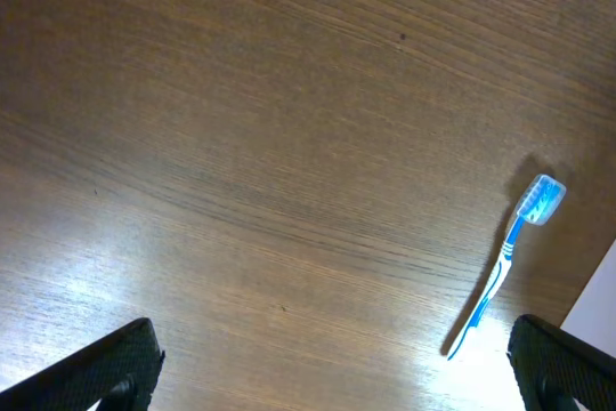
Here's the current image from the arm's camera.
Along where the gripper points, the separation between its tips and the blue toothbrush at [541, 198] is 18.1cm.
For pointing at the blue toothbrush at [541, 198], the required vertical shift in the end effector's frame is down.
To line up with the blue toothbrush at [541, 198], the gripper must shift right.
